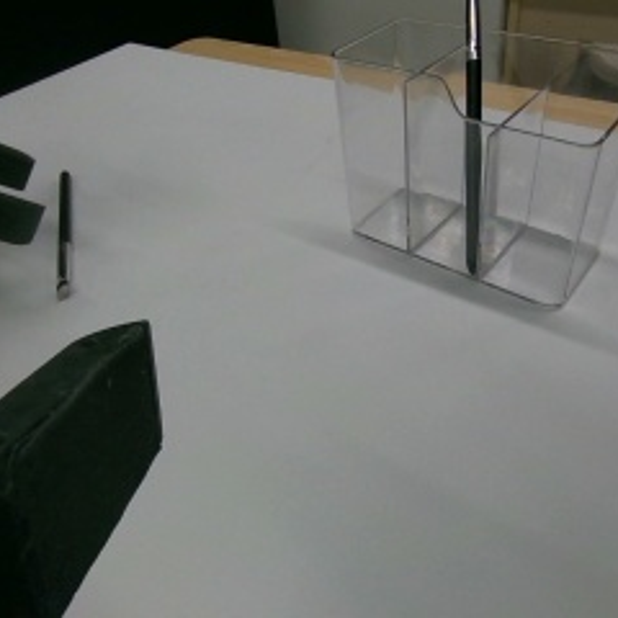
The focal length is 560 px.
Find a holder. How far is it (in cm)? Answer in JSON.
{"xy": [402, 186], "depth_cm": 27.6}
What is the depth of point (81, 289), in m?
0.31
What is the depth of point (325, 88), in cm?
48.7
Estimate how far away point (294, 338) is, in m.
0.27
